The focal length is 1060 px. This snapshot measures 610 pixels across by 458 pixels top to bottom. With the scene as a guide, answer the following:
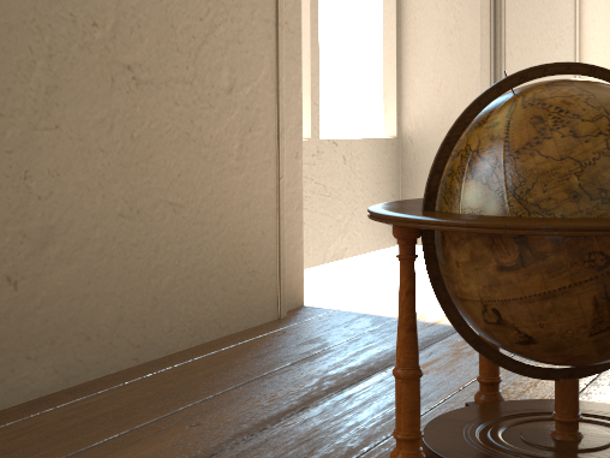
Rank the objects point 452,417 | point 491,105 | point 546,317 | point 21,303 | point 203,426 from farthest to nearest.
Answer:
1. point 21,303
2. point 203,426
3. point 452,417
4. point 491,105
5. point 546,317

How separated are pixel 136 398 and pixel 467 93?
665 cm

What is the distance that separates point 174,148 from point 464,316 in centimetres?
293

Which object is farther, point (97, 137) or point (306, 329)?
point (306, 329)

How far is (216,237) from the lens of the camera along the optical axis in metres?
6.32

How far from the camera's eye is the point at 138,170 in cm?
563

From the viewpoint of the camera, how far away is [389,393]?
16.4ft

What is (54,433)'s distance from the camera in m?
4.46

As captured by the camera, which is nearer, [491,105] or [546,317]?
[546,317]

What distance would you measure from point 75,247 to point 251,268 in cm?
167

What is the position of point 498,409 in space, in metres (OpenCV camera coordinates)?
(0.69, 0.64, 3.79)

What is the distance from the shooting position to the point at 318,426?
4.49 m

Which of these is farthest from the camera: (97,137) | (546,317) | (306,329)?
(306,329)

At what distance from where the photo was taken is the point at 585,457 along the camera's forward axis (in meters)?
3.22

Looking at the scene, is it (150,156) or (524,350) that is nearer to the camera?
(524,350)

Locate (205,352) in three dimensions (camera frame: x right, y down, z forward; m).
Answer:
(-0.55, 0.68, 5.98)

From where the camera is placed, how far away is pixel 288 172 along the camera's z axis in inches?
285

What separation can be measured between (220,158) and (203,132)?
0.76 ft

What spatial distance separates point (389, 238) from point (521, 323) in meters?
7.94

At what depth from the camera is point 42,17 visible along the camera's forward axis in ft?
16.2

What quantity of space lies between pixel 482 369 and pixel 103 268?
2.24m

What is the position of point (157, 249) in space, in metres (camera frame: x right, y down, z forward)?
(-0.79, 0.11, 5.81)

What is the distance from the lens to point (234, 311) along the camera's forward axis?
21.4ft
